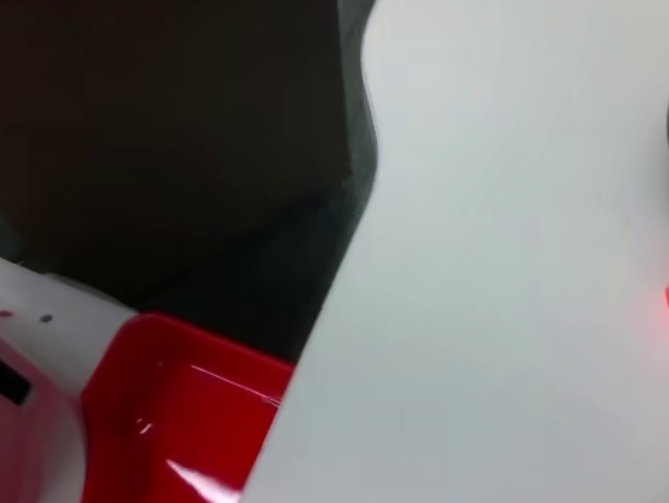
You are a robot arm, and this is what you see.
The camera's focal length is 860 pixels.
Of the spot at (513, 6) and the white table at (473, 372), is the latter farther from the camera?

no

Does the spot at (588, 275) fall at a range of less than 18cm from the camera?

no

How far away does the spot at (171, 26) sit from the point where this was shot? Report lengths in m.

0.721m

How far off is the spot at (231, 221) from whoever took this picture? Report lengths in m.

1.006m

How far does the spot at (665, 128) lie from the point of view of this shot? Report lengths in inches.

10.1in

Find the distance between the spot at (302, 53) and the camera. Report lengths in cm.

83.0cm

